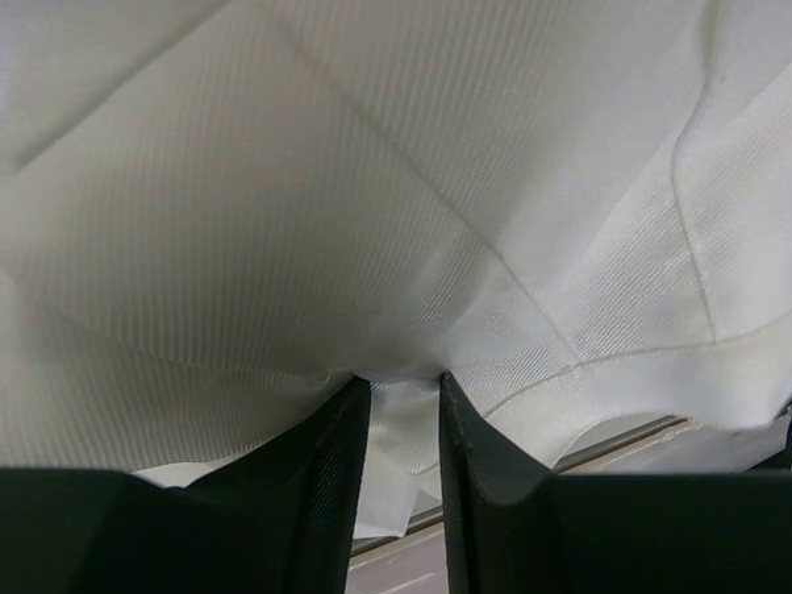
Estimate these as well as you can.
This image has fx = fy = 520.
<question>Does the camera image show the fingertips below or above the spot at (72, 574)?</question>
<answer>above</answer>
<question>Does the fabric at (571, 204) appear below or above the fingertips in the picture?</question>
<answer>above</answer>
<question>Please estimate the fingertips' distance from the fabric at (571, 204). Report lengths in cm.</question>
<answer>7 centimetres</answer>
